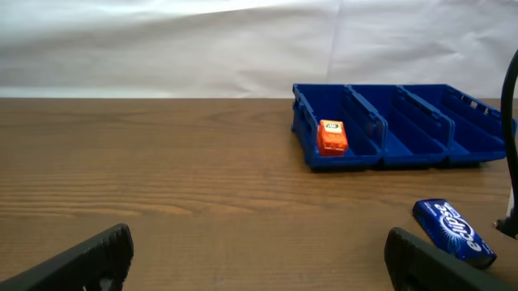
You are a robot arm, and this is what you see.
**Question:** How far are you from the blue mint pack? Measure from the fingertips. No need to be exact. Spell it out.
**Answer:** Twenty-eight centimetres

